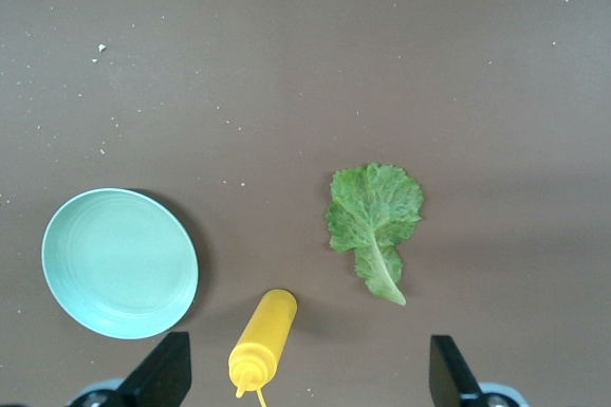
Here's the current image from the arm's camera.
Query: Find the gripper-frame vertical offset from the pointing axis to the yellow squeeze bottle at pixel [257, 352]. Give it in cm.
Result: Down: 11.4 cm.
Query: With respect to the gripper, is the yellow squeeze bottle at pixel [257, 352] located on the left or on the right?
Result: Left.
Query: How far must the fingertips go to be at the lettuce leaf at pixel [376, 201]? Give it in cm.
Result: Approx. 32.5 cm.
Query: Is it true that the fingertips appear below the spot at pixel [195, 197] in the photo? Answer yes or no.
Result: Yes.
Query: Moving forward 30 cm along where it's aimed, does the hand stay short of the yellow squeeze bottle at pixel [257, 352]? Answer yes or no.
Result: No.
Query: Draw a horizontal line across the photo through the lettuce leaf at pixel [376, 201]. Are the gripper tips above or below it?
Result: Below.
